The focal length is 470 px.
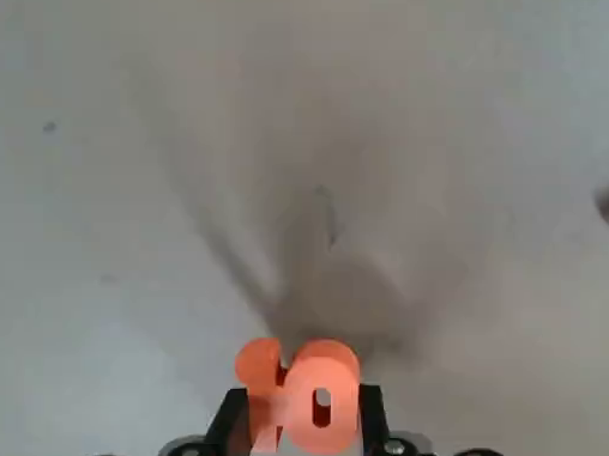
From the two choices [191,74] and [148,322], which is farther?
[148,322]

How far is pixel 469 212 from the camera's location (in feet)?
0.508

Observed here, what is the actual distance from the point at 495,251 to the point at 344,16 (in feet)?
0.302

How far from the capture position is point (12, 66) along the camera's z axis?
0.161 metres

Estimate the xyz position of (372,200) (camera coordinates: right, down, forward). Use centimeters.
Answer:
(2.3, -0.9, 15.8)

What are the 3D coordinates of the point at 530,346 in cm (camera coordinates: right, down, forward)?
(8.3, 4.4, 16.5)

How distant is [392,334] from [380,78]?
0.297ft

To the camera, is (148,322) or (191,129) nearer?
(191,129)

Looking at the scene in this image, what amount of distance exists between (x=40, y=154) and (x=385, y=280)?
12.9cm

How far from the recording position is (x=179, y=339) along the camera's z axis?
0.181m

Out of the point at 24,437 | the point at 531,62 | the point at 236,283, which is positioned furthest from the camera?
the point at 24,437

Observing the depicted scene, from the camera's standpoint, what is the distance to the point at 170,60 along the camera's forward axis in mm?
154

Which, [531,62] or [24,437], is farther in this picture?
[24,437]

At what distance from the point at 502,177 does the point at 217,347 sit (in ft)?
0.398

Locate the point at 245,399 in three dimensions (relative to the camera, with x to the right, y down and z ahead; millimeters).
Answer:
(-18, 51, 137)

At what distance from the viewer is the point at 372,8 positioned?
14.3 centimetres

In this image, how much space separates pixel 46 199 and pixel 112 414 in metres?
0.092

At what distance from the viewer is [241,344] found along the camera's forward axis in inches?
7.02

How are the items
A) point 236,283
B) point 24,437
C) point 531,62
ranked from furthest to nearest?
point 24,437, point 236,283, point 531,62

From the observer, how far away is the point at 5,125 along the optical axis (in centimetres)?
16.7

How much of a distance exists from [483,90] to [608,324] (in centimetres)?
9.6

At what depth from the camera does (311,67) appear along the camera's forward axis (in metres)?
0.149

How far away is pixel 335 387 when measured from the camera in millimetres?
141
